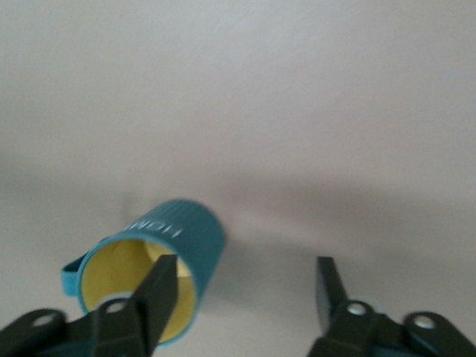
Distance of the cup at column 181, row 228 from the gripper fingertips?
Distance is 11.5 centimeters.
